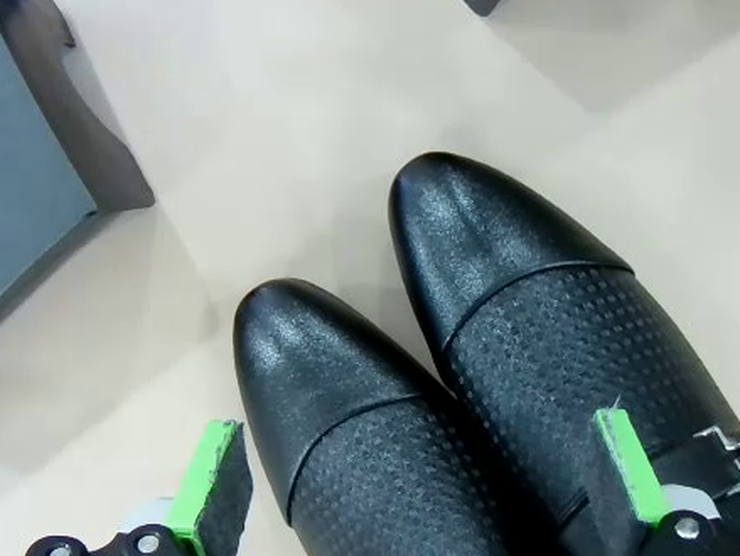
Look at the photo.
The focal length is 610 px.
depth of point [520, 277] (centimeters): 20.7
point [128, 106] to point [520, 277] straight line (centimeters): 21.9
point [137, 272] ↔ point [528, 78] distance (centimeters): 20.7
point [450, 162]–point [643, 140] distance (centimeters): 9.2
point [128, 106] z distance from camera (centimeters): 29.6
